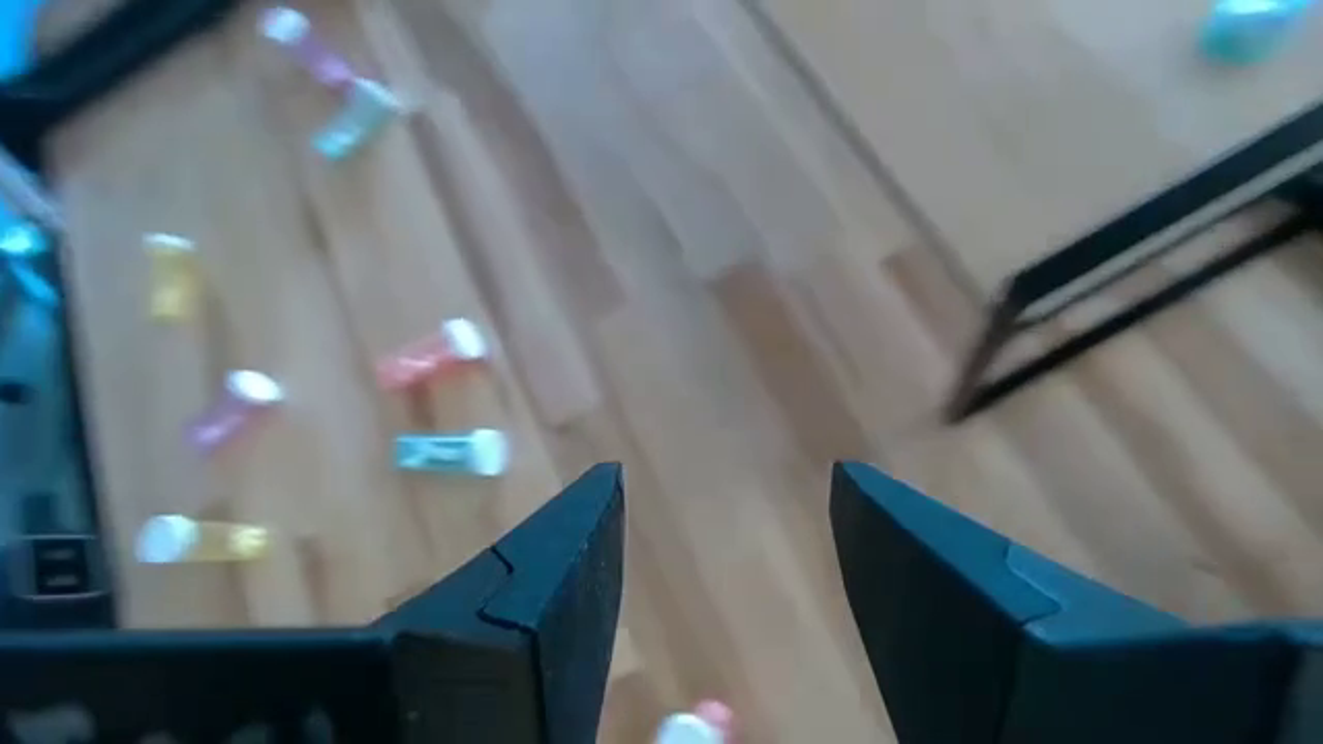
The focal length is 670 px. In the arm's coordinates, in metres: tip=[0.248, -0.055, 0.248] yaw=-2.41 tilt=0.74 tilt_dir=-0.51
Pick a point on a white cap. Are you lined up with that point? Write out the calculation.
White cap: pixel (168, 536)
Where the gripper would land if lowered vertically: (841, 567)
Offset right in the image ≈ -0.364 m
Offset up in the image ≈ 0.015 m
Image right, in the arm's axes = (cos(yaw), sin(yaw)) = (cos(-2.41), sin(-2.41)) = (-0.744, -0.668)
Image up, in the arm's axes = (-sin(yaw), cos(yaw)) = (0.668, -0.744)
Move = offset right × image right + offset up × image up = -0.364 × (-0.744, -0.668) + 0.015 × (0.668, -0.744) = (0.281, 0.232) m
Goal = tip + move = (0.248, -0.055) + (0.281, 0.232) = (0.529, 0.177) m
Distance to move = √(0.281² + 0.232²) = 0.364 m
Lined up (within 0.02 m)? 0.364 ≥ 0.02, so no
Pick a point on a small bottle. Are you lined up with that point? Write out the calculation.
Small bottle: pixel (1243, 38)
Where the gripper would land if lowered vertically: (841, 567)
Offset right in the image ≈ 0.147 m
Offset up in the image ≈ 0.155 m
Image right, in the arm's axes = (cos(yaw), sin(yaw)) = (cos(-2.41), sin(-2.41)) = (-0.744, -0.668)
Image up, in the arm's axes = (-sin(yaw), cos(yaw)) = (0.668, -0.744)
Move = offset right × image right + offset up × image up = 0.147 × (-0.744, -0.668) + 0.155 × (0.668, -0.744) = (-0.006, -0.214) m
Goal = tip + move = (0.248, -0.055) + (-0.006, -0.214) = (0.242, -0.269) m
Distance to move = √((-0.006)² + (-0.214)²) = 0.214 m
Lined up (within 0.02 m)? 0.214 ≥ 0.02, so no
